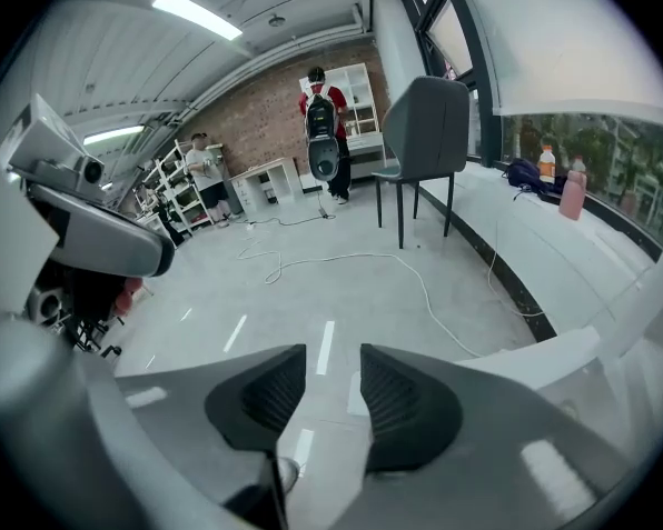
greater camera distance (pixel (294, 335), pixel (406, 232))	Pixel (406, 232).
pixel (249, 227)/pixel (317, 408) farther from lens	Pixel (249, 227).
excess range of pixel (179, 193) relative to pixel (394, 326)	2.438 m.
pixel (431, 222) distance to camera	1.159 m.
Euclidean pixel (431, 222)–pixel (406, 232)	0.255 m.
